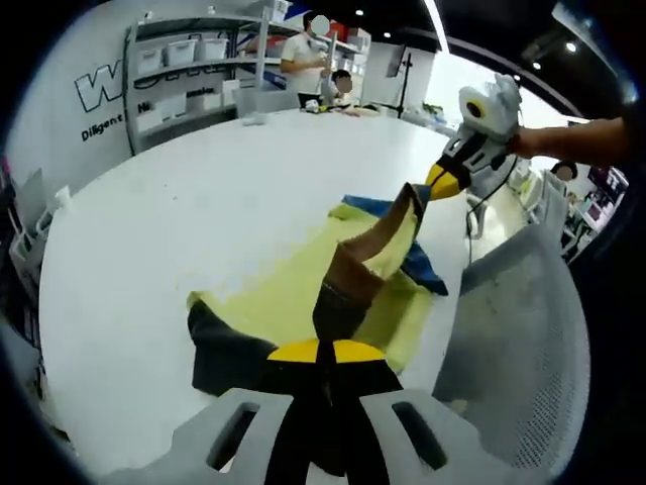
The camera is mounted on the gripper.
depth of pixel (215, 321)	20 centimetres
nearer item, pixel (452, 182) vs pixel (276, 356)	pixel (276, 356)
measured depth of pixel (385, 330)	23 centimetres
